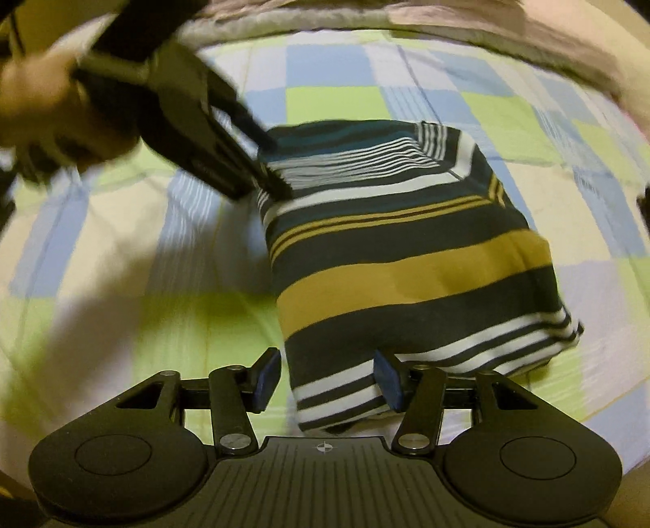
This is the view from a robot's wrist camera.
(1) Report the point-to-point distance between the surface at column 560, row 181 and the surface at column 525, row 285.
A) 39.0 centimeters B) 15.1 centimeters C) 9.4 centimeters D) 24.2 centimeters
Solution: D
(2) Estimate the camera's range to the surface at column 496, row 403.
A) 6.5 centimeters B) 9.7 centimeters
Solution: A
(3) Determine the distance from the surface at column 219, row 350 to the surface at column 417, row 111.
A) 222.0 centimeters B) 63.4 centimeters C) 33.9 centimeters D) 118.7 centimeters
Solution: C
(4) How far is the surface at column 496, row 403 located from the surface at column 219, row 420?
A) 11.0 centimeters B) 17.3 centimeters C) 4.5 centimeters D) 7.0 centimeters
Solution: D
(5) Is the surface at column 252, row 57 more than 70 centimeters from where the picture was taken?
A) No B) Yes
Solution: A
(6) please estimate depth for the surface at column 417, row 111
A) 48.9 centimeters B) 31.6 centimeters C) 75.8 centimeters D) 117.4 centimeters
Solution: B
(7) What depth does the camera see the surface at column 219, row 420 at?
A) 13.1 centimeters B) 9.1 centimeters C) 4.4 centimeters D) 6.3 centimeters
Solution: D
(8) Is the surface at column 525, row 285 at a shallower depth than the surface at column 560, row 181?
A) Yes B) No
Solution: A
